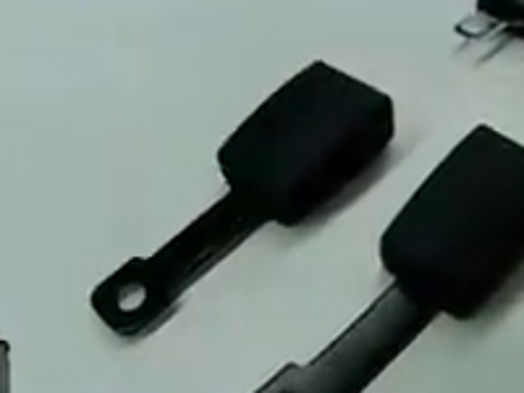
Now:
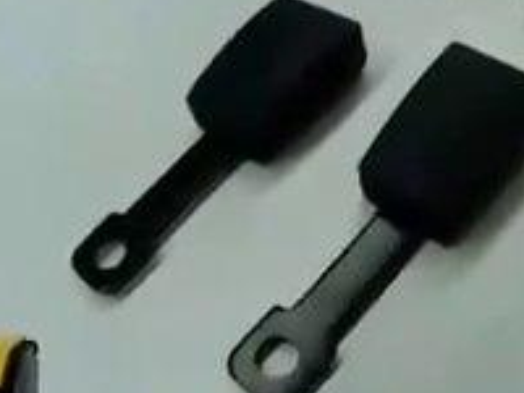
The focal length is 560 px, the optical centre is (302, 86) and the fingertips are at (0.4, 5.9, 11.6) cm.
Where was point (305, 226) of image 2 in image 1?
[323, 289]
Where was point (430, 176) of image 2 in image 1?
[448, 252]
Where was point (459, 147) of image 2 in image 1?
[479, 226]
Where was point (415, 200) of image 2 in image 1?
[432, 273]
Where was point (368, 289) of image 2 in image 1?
[380, 354]
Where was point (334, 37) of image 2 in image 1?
[364, 109]
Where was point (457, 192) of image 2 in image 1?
[472, 268]
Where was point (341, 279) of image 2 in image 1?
[356, 342]
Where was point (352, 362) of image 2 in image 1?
out of view
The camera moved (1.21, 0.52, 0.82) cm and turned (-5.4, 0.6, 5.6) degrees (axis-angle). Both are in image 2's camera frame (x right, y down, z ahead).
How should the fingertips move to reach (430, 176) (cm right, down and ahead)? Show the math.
Same point in image 1: (448, 252)
Lens distortion: too large to triangulate
Depth by eye ≈ 19.1 cm
Right of the camera ≈ 4.5 cm
Down from the camera ≈ 3.2 cm
From the fingertips = (right, down, depth) − fingertips = (4.5, 3.2, 19.1) − (0.4, 5.9, 11.6) = (4.1, -2.7, 7.5) cm
Between the fingers? no
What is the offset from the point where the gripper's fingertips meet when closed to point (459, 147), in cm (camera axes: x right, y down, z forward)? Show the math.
Same point in image 1: (479, 226)
Lens distortion: too large to triangulate
Depth by eye ≈ 19.5 cm
Right of the camera ≈ 5.6 cm
Down from the camera ≈ 2.2 cm
From the fingertips = (right, down, depth) − fingertips = (5.6, 2.2, 19.5) − (0.4, 5.9, 11.6) = (5.2, -3.7, 7.9) cm
Between the fingers? no
